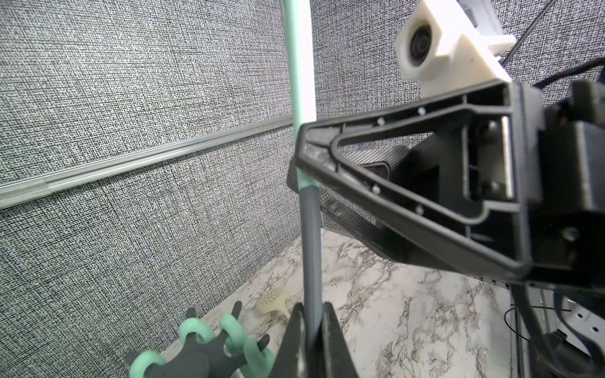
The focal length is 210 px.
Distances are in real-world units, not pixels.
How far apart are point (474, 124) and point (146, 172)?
638mm

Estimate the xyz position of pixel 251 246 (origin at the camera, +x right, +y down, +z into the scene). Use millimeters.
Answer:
(-215, 187, 786)

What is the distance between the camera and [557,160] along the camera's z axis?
0.074 meters

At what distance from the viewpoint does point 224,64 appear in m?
0.606

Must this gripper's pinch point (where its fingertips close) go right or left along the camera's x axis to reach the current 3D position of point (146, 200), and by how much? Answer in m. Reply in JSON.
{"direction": "left", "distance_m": 0.410}

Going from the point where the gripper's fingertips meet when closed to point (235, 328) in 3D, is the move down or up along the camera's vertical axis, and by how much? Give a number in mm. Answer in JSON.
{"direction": "down", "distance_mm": 35}

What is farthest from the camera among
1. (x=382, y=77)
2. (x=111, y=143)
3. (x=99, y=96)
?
(x=382, y=77)

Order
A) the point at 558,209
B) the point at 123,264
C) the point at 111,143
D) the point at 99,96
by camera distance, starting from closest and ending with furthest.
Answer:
the point at 558,209, the point at 99,96, the point at 111,143, the point at 123,264

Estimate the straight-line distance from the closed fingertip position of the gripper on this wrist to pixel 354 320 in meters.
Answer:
0.548

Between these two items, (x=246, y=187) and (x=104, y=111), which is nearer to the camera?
(x=104, y=111)

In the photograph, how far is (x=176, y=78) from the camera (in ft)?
1.722

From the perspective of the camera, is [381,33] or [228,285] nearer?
[381,33]

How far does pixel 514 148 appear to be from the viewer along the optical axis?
0.076 m

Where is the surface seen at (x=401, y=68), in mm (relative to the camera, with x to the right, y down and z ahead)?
(61, -77, 140)

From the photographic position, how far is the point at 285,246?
91.5 cm

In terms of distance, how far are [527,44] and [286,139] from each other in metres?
0.683

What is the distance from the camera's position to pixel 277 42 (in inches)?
28.59

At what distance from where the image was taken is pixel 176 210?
1.920ft

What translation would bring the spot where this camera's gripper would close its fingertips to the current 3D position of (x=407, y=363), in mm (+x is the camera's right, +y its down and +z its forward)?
(213, 299, 364)

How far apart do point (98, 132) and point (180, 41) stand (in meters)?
0.271

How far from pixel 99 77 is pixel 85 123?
0.090 meters

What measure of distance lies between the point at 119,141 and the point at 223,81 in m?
0.299

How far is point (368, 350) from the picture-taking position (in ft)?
1.617

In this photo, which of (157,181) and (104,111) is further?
(157,181)

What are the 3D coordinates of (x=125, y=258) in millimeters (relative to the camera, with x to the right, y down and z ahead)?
(-450, 151, 516)

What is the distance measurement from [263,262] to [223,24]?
73.6 centimetres

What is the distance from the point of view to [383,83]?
638 millimetres
